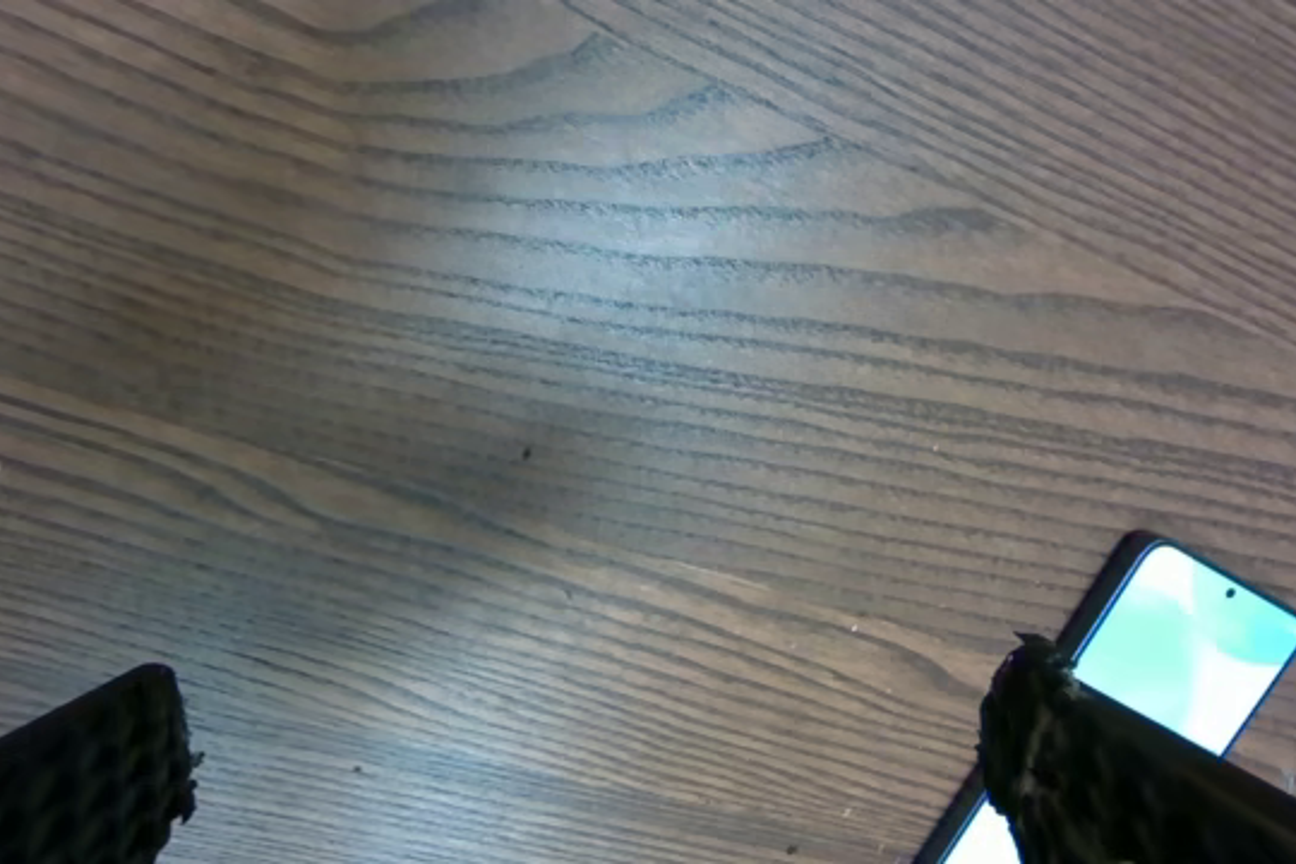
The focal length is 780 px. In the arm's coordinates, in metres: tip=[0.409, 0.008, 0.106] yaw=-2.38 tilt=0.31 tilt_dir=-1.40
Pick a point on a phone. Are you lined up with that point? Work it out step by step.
Phone: pixel (1179, 639)
Where the gripper would land: (488, 479)
Error right in the image ≈ 0.214 m
Error up in the image ≈ -0.056 m
Image right, in the arm's axes = (cos(yaw), sin(yaw)) = (cos(-2.38), sin(-2.38)) = (-0.724, -0.690)
Image up, in the arm's axes = (-sin(yaw), cos(yaw)) = (0.690, -0.724)
Move = error right * image right + error up * image up = 0.214 * (-0.724, -0.690) + (-0.056) * (0.690, -0.724) = (-0.194, -0.107) m
Target = tip + move = (0.409, 0.008) + (-0.194, -0.107) = (0.215, -0.099) m
Distance to move = sqrt((-0.194)^2 + (-0.107)^2) = 0.222 m
Lined up (within 0.02 m)? 0.222 >= 0.02, so no
